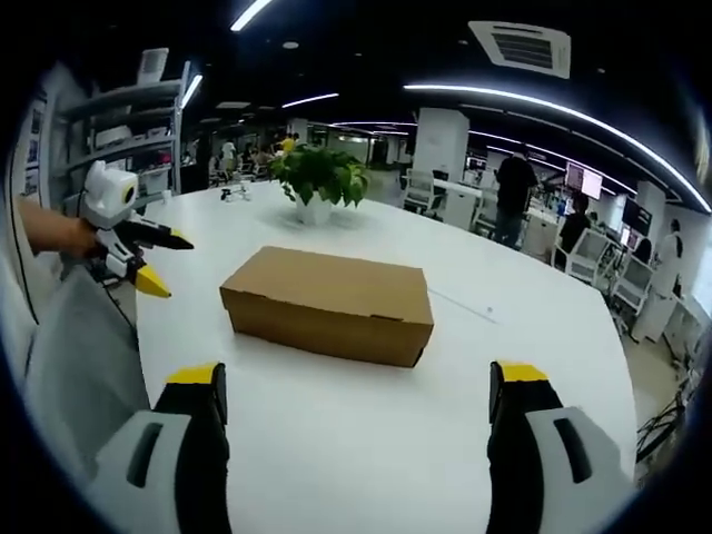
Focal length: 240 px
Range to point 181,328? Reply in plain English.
The camera is 0.316 m from point 181,328.

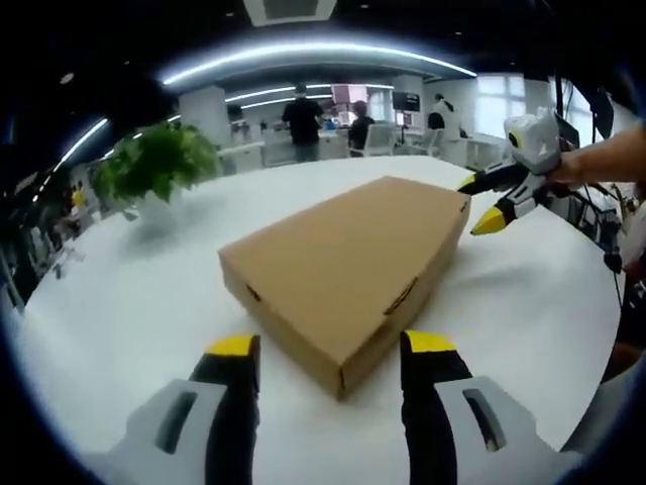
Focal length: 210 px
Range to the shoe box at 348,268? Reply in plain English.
The camera is 0.150 m from the shoe box at 348,268.

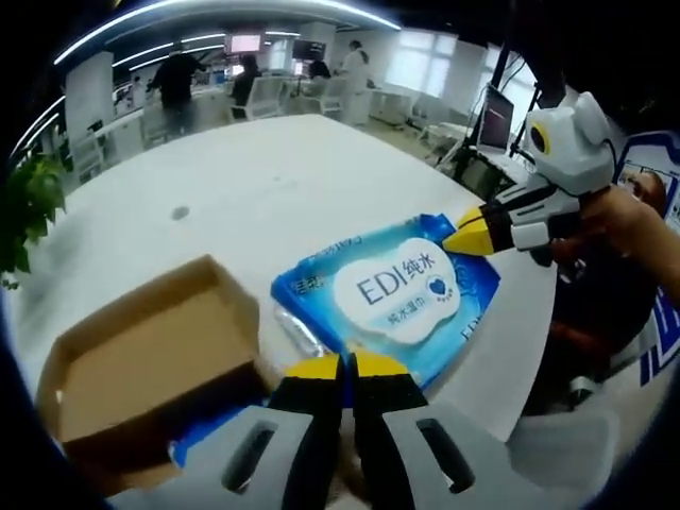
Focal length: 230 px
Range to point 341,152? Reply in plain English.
The camera is 0.609 m from point 341,152.

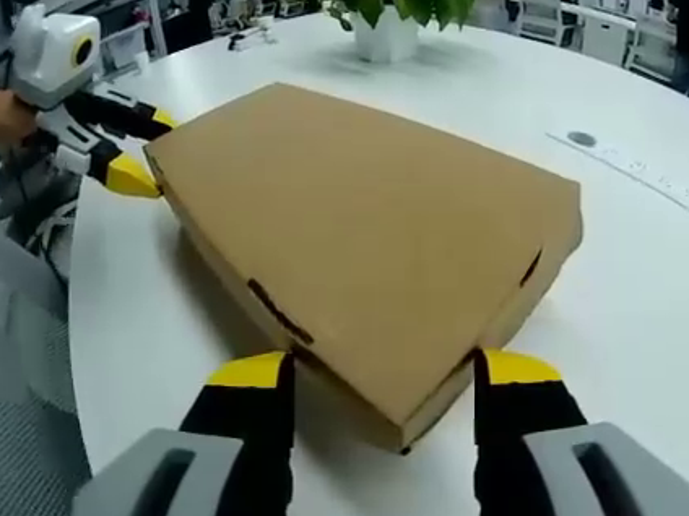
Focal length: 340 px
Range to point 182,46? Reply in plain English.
The camera is 2.235 m from point 182,46.

